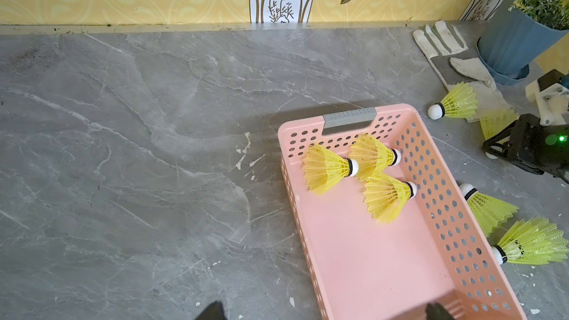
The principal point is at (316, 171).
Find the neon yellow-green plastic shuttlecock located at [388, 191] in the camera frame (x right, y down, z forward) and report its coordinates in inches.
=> (3.8, 1.3, 14.9)
